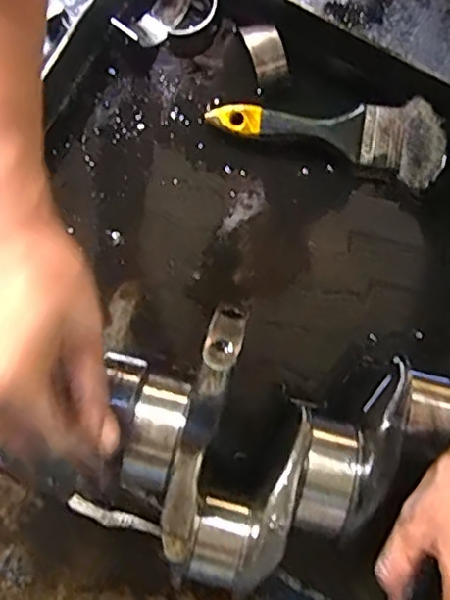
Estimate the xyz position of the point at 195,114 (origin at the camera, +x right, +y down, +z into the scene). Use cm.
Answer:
(-2.3, -14.5, 45.4)

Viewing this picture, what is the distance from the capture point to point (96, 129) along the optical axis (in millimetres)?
458

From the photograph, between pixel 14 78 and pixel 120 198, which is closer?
pixel 14 78

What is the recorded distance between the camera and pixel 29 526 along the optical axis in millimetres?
455

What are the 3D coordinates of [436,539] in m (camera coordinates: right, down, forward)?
(0.102, 0.113, 0.305)

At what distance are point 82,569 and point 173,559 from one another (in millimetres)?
140

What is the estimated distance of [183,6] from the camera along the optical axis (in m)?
0.453

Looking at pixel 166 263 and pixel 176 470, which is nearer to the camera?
pixel 176 470

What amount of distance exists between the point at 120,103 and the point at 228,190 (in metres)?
0.111

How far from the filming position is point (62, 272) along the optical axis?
0.300 m

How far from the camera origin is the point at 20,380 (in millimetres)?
289

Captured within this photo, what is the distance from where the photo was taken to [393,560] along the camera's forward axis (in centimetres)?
32.2

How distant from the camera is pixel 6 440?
296 mm

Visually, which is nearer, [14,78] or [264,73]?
[14,78]

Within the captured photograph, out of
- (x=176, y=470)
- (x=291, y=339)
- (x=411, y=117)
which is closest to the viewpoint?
(x=176, y=470)

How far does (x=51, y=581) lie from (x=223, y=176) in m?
0.306

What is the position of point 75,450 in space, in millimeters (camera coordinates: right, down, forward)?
(-73, 72, 314)

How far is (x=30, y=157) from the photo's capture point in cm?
29.2

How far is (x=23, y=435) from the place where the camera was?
29.5 centimetres

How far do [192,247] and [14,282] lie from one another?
0.609 ft

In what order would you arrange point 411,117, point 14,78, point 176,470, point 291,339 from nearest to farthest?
point 14,78 → point 176,470 → point 411,117 → point 291,339

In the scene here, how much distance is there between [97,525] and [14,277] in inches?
9.12

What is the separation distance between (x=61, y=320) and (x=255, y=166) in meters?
0.211
